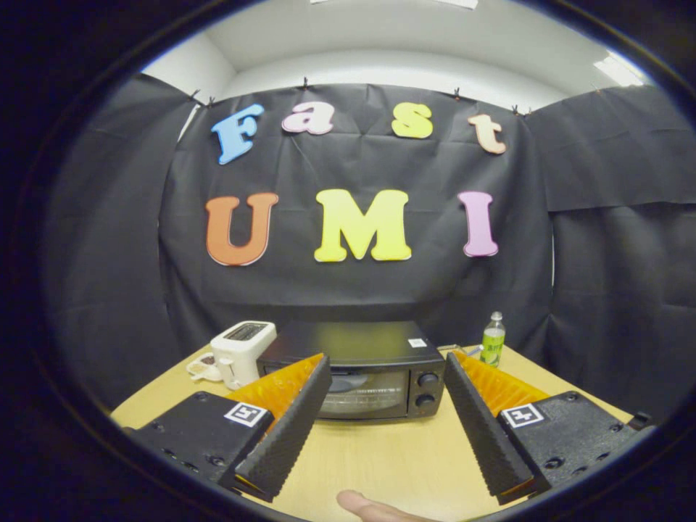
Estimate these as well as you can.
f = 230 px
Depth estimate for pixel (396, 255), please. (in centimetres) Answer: ~84 centimetres.
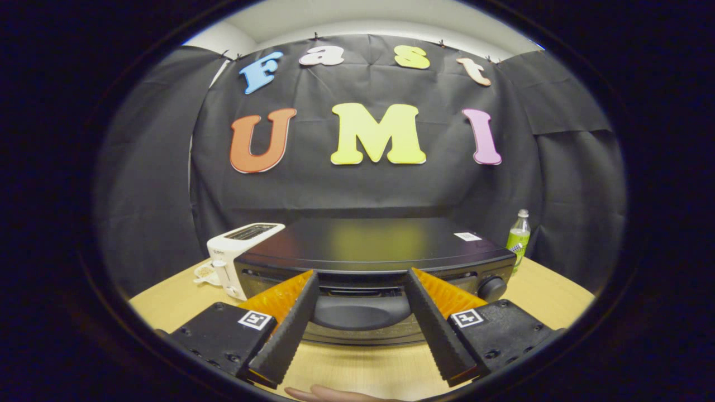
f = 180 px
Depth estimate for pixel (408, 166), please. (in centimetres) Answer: ~60 centimetres.
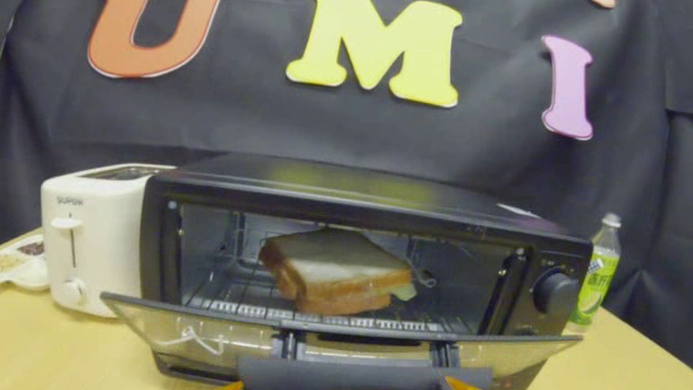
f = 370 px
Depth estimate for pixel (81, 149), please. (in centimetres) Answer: ~61 centimetres.
